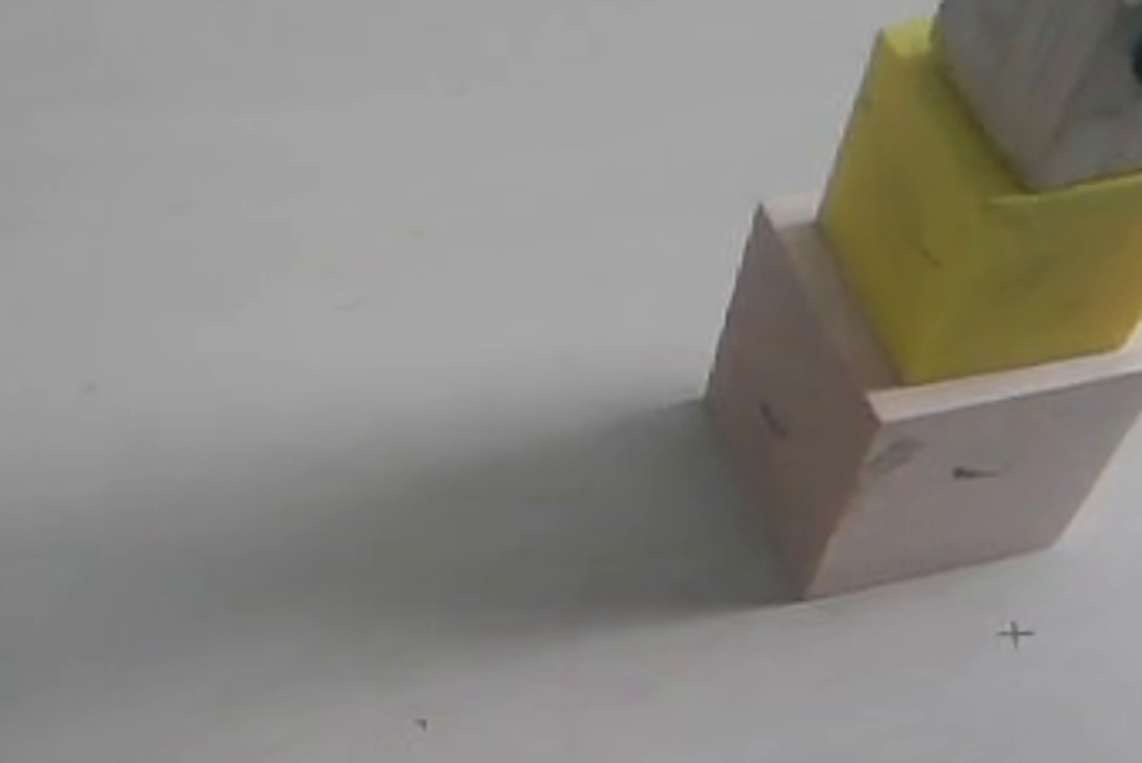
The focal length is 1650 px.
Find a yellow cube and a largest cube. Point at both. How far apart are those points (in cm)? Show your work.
Yellow cube: pixel (982, 273), depth ≈ 37.6 cm
Largest cube: pixel (885, 482), depth ≈ 42.4 cm
Offset across the image ≈ 4.4 cm
Depth offset = 42.4 − 37.6 = 4.8 cm
Total distance = √(offset across the image² + depth offset²) = √(4.4² + 4.8²) = 6.5 cm
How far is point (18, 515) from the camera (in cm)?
47.4
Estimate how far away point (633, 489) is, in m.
0.486
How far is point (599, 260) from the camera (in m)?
0.537
